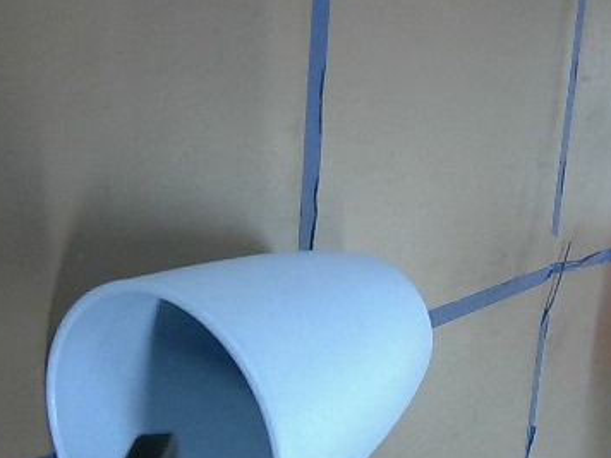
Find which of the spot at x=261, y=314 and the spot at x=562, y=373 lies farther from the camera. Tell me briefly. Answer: That's the spot at x=562, y=373.
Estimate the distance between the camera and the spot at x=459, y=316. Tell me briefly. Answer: I'd estimate 405 millimetres.
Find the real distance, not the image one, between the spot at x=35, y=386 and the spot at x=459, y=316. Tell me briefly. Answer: Somewhere around 240 millimetres.
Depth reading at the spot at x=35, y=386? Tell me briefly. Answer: Maybe 218 millimetres.
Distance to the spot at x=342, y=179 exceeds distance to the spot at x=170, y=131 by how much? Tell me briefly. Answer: The gap is 69 millimetres.
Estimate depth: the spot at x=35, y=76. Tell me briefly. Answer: Looks like 205 millimetres.
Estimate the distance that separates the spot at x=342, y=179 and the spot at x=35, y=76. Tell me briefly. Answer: 134 millimetres or so.
